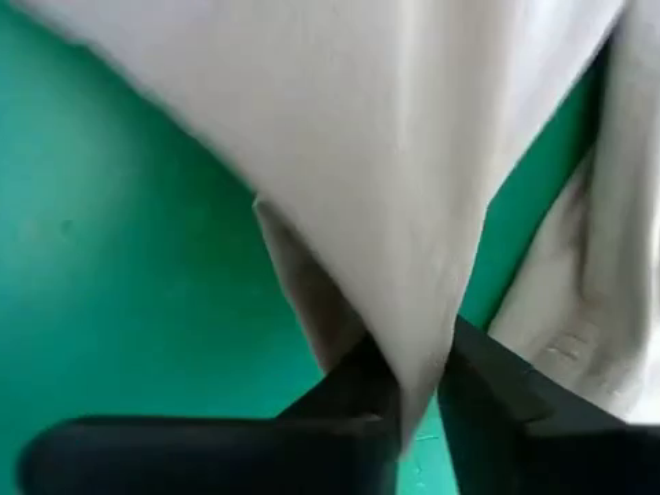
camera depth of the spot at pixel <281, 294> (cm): 12.6
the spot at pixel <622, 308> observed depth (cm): 14.2
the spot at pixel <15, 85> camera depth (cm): 10.2
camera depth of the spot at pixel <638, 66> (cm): 14.1
